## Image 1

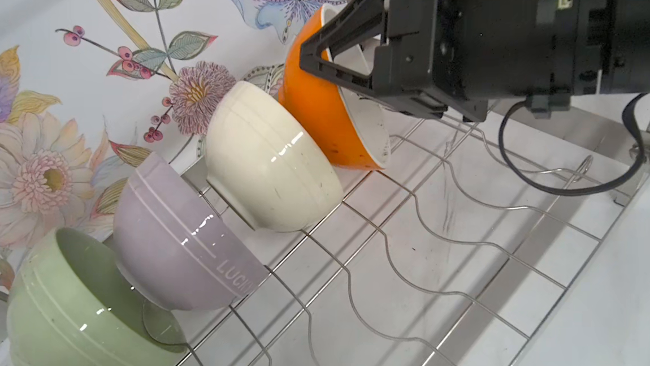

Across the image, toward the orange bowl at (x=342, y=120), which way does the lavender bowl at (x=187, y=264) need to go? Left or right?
right
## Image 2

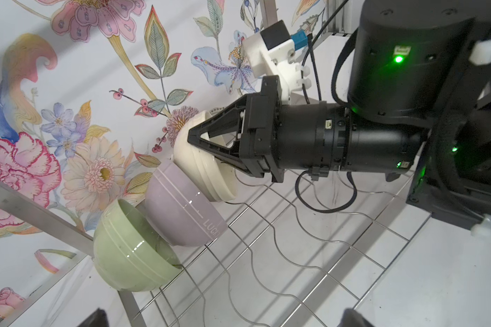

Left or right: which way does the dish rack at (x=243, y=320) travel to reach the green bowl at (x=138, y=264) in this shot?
left
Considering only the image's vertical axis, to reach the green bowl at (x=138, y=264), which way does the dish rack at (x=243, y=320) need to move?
up
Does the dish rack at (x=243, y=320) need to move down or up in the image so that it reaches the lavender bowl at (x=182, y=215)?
up
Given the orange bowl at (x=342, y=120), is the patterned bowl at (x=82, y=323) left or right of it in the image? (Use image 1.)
left
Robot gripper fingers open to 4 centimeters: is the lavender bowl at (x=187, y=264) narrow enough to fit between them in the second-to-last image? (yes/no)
no
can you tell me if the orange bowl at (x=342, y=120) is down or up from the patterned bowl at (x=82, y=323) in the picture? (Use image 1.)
up
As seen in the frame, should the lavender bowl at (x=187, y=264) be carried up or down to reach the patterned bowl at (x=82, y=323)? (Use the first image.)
down
